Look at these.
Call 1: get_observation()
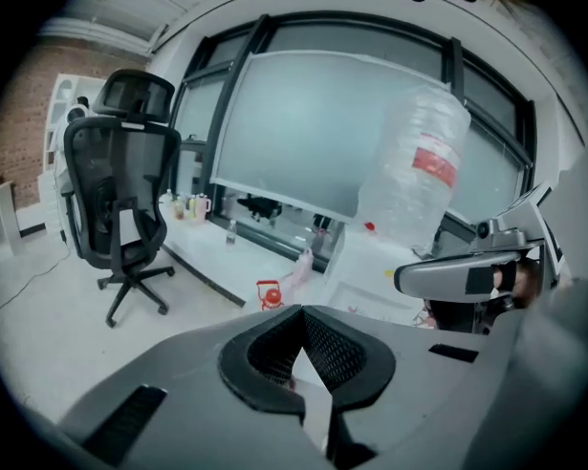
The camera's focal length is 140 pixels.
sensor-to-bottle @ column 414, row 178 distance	275mm.
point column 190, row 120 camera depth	1122mm.
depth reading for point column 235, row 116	974mm.
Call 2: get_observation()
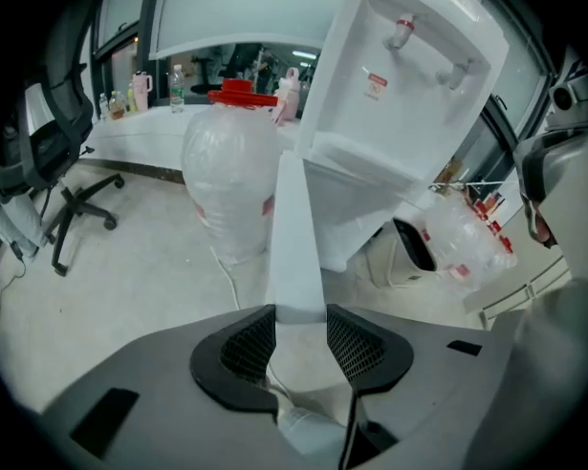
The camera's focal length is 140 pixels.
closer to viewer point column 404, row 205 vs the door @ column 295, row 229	The door @ column 295, row 229.
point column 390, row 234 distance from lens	526mm.
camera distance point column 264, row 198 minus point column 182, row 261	-98mm.
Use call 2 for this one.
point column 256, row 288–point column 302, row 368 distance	306mm.
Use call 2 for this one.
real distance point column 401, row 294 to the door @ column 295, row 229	767mm.
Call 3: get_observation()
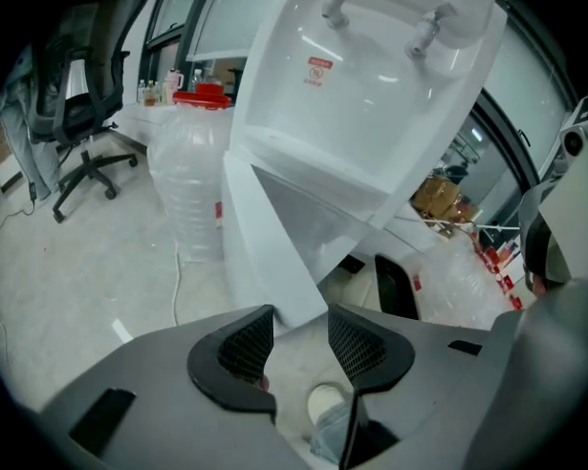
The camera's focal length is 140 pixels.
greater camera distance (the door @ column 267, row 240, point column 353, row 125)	Point column 353, row 125.
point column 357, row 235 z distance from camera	277mm.
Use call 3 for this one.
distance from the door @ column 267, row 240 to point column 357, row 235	219mm.
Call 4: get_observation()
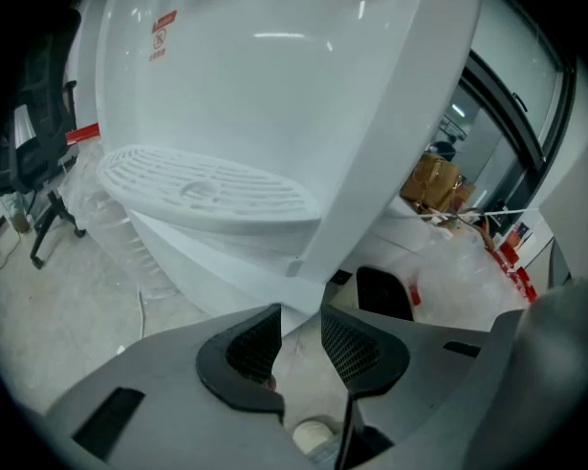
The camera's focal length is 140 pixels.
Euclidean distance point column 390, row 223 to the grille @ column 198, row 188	426mm.
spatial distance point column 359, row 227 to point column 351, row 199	15mm.
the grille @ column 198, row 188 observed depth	82mm.
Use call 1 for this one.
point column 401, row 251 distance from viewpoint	343mm.
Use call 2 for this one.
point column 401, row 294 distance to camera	587mm.
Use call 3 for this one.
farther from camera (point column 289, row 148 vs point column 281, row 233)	Point column 289, row 148.
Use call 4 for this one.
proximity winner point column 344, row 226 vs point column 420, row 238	Point column 344, row 226.
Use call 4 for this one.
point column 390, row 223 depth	354mm.
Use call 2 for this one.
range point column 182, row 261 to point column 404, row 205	992mm.
